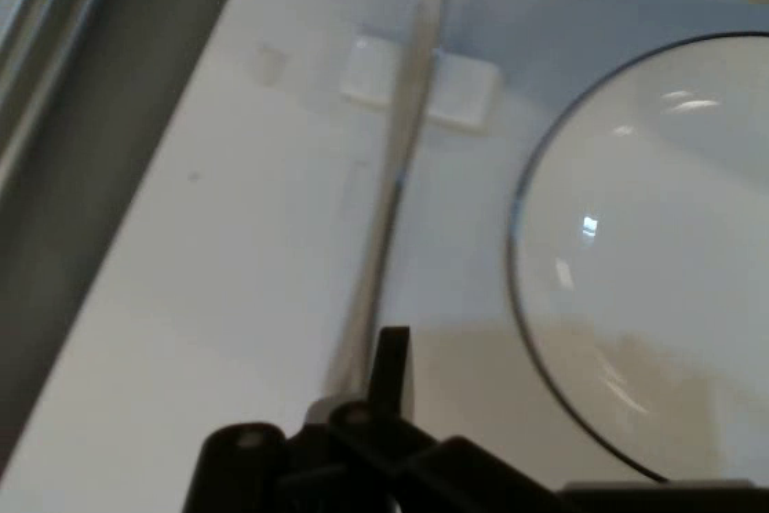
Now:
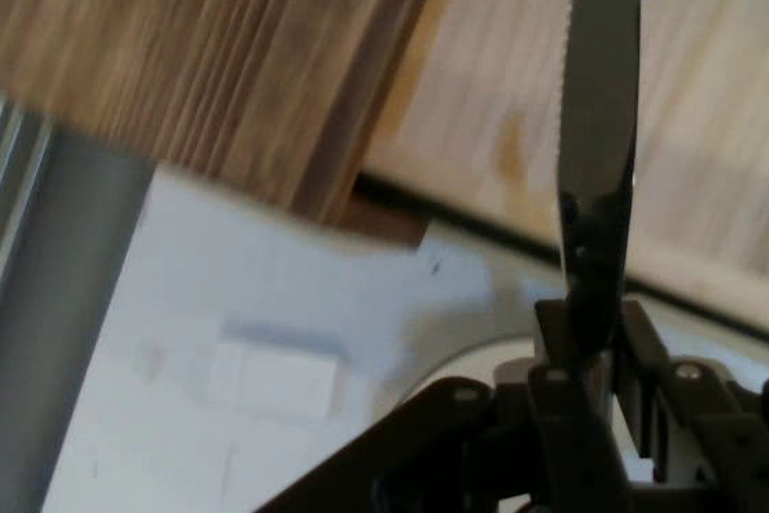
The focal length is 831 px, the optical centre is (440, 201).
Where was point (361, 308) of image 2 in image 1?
[524, 19]
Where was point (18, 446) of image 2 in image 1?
[73, 225]
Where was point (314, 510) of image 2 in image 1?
on the gripper
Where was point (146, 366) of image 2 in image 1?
[265, 70]
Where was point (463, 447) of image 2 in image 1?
moved
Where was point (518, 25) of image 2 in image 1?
out of view
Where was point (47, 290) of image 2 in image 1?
[133, 43]
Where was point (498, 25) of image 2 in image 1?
out of view
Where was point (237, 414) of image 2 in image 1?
[365, 127]
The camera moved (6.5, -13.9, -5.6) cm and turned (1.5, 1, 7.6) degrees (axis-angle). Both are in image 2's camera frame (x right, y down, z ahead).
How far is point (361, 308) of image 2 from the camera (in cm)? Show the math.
In image 1: (524, 19)
Lens distortion: small
Corrected for the turn = (524, 19) rotated by (-1.5, -1, -7.6) degrees = (486, 33)
Shift in y = 33 - 308 = -275 px
Pixels from centre = 33 - 201 = -168 px
Depth = (focal length × move down - pixels from centre × move ahead) / shift = (831 × (-13.9) - (-168) × (-5.6)) / (-275) = (-11550.9 - 940.8) / (-275) = -12491.7 / (-275) = 45.4 cm
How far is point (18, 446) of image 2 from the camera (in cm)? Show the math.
In image 1: (73, 225)
Lens distortion: small
Corrected for the turn = (73, 225) rotated by (-1.5, -1, -7.6) degrees = (63, 297)
Shift in y = 297 - 446 = -149 px
Pixels from centre = 297 - 201 = 96 px
Depth = (focal length × move down - pixels from centre × move ahead) / shift = (831 × (-13.9) - 96 × (-5.6)) / (-149) = (-11550.9 - (-537.6)) / (-149) = -11013.3 / (-149) = 73.9 cm
